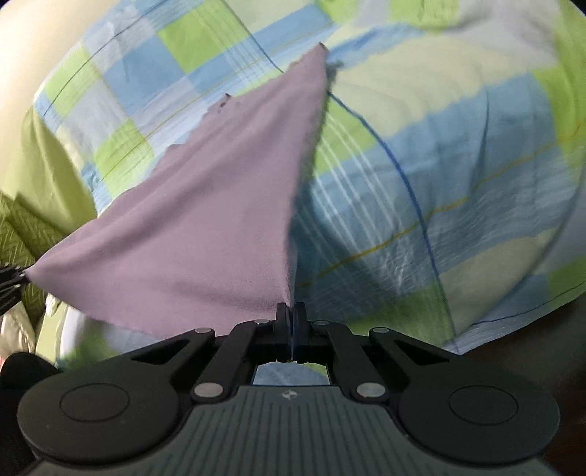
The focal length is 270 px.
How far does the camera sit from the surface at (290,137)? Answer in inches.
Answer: approx. 7.7in
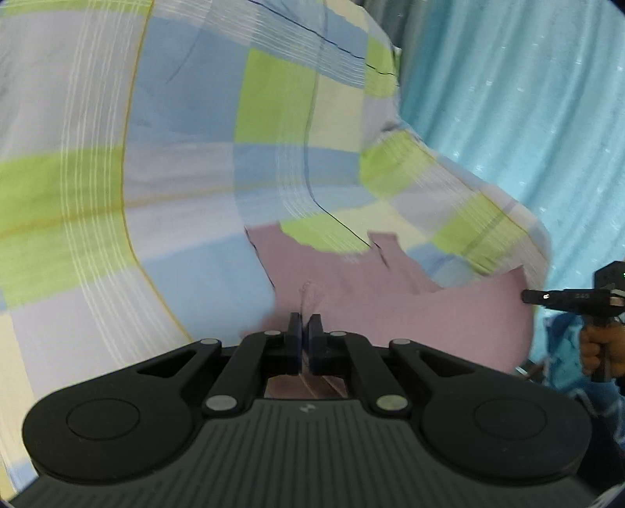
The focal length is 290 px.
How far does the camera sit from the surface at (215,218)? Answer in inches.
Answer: approx. 15.1in
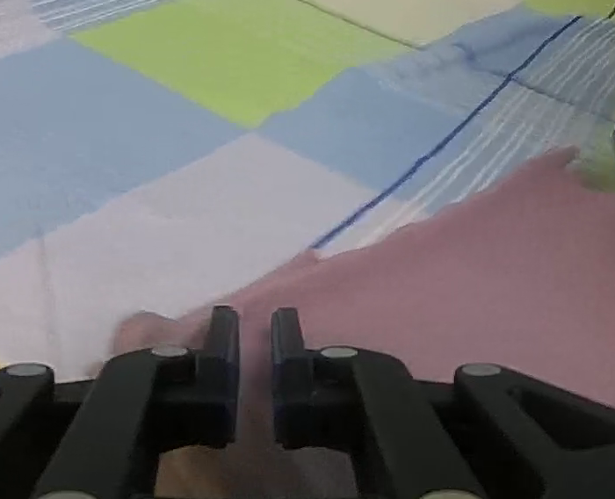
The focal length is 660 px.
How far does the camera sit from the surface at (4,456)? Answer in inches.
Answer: approx. 2.8in
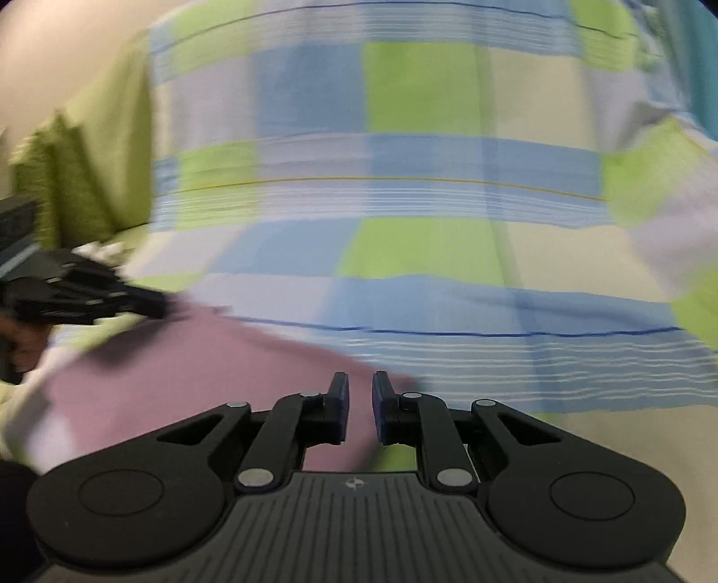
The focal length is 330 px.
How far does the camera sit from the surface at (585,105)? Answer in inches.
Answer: approx. 12.9in
